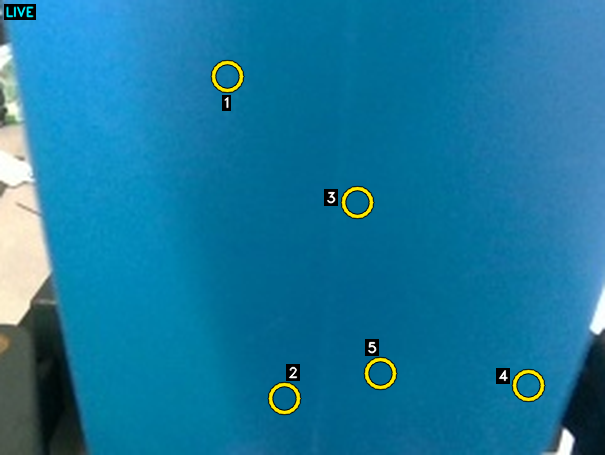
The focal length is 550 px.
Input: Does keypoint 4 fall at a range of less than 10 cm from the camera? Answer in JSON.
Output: {"result": true}
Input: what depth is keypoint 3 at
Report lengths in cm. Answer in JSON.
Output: {"result_cm": 5.1}
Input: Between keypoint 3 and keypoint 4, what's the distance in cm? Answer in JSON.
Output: {"result_cm": 3.5}
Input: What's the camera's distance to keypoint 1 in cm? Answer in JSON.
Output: {"result_cm": 4.4}
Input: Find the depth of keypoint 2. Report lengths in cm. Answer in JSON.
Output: {"result_cm": 6.4}
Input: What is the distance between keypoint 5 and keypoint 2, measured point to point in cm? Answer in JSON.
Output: {"result_cm": 1.1}
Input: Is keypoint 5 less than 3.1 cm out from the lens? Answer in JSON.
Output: {"result": false}
